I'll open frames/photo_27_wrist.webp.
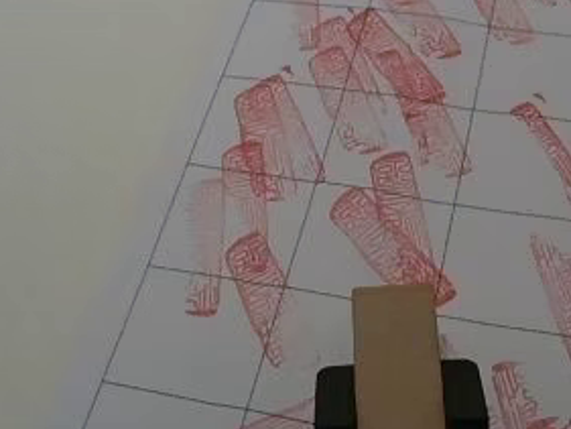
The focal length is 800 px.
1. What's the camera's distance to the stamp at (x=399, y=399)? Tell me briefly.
That's 0.162 metres.
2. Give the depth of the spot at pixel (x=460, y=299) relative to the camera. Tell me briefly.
It's about 0.185 metres away.
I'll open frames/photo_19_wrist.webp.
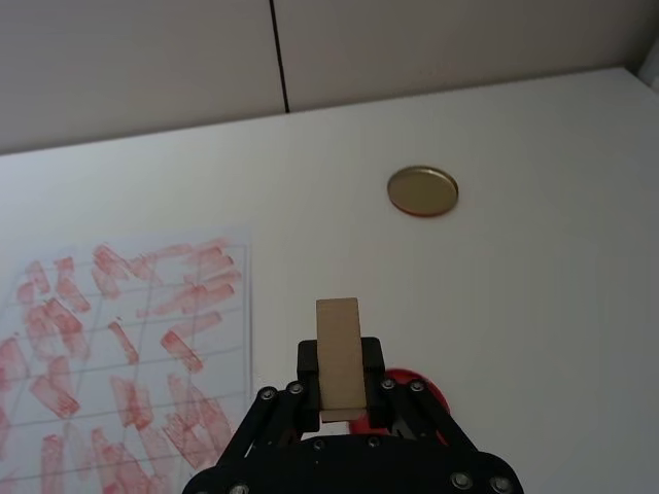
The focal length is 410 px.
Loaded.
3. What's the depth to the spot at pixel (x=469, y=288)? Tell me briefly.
About 0.314 metres from the camera.
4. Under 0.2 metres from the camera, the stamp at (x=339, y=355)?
yes
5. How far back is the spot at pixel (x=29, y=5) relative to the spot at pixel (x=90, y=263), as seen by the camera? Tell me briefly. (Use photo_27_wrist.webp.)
My estimate is 0.044 metres.
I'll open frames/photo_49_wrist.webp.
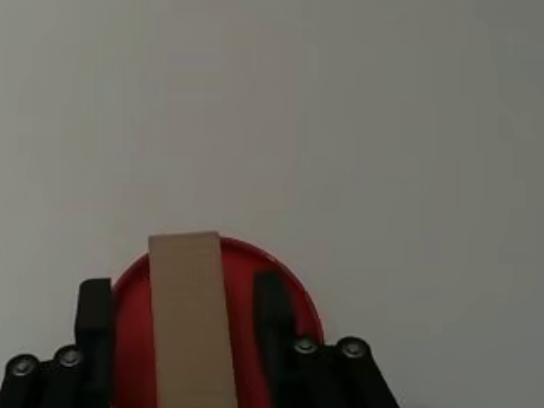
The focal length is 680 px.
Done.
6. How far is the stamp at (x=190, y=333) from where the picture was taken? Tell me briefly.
Estimated at 0.163 metres.
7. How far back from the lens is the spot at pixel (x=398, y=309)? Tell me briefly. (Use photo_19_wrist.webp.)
Close to 0.306 metres.
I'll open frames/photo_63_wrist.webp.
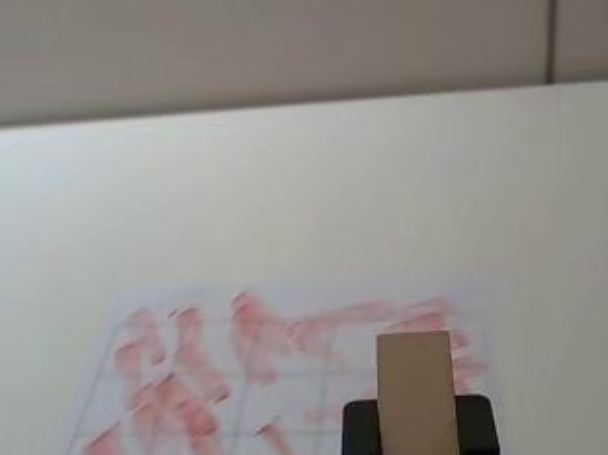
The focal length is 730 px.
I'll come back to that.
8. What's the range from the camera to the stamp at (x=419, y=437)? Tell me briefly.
0.159 metres, roughly.
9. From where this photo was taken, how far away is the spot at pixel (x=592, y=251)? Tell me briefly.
It's 0.379 metres away.
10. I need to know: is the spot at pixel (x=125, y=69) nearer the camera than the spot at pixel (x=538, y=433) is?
no
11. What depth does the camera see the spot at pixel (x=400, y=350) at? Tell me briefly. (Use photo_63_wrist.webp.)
It's roughly 0.170 metres from the lens.
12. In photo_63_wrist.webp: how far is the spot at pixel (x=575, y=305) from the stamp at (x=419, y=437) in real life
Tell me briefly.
Looks like 0.228 metres.
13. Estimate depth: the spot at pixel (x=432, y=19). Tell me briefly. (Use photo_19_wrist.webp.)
0.421 metres, roughly.
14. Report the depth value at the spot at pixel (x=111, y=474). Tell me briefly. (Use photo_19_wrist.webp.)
0.245 metres, roughly.
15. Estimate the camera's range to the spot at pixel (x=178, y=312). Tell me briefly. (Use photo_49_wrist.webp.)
Roughly 0.164 metres.
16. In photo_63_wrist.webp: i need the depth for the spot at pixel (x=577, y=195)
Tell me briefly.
Roughly 0.410 metres from the viewpoint.
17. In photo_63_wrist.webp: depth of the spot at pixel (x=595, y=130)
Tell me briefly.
About 0.446 metres from the camera.
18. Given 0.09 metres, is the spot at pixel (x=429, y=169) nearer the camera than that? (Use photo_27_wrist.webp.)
no
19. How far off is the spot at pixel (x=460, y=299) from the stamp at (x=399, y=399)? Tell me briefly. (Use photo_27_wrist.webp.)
0.034 metres
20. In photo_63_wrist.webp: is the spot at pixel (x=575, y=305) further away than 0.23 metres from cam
yes
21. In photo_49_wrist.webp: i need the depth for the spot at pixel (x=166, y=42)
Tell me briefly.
0.246 metres.
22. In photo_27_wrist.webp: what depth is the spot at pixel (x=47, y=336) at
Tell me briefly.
Looks like 0.203 metres.
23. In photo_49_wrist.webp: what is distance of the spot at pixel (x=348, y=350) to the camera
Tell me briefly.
It's about 0.156 metres away.
